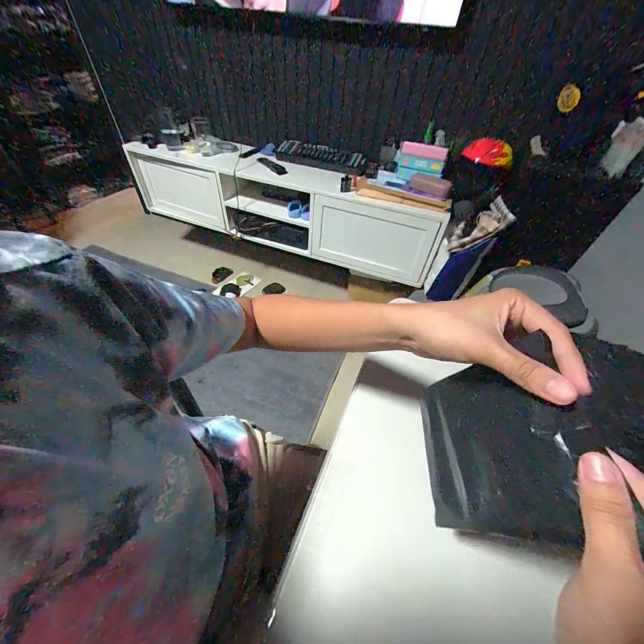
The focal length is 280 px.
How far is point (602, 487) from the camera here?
6.01 inches

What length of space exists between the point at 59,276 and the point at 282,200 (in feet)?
4.201

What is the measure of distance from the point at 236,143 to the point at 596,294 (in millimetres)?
1747

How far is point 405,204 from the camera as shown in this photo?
1.122m

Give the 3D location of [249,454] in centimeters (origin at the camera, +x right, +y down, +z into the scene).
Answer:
(-12.4, 22.7, 47.4)

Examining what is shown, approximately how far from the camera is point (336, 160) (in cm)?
138.2

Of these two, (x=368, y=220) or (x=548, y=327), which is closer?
(x=548, y=327)

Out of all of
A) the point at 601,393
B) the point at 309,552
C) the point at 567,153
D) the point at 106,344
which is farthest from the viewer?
the point at 567,153

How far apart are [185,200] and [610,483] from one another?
1.763m

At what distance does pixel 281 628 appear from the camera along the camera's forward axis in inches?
10.34

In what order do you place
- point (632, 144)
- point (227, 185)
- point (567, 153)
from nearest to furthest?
1. point (632, 144)
2. point (567, 153)
3. point (227, 185)

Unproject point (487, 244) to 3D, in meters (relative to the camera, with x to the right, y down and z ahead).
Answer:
(0.621, -0.290, 1.042)

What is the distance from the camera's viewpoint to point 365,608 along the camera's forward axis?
269 mm

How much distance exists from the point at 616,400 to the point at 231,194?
1.512 meters

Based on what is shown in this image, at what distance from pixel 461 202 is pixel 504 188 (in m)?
0.157

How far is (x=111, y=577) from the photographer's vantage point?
0.203 m

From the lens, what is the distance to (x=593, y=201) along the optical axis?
950mm

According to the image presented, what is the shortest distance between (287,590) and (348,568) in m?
0.065

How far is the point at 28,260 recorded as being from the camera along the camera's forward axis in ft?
0.551

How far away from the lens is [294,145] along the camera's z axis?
1376 mm

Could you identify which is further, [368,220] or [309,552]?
[368,220]

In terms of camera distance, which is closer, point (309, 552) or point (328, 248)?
point (309, 552)

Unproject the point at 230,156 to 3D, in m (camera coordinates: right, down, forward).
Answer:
(-0.454, -0.822, 1.377)
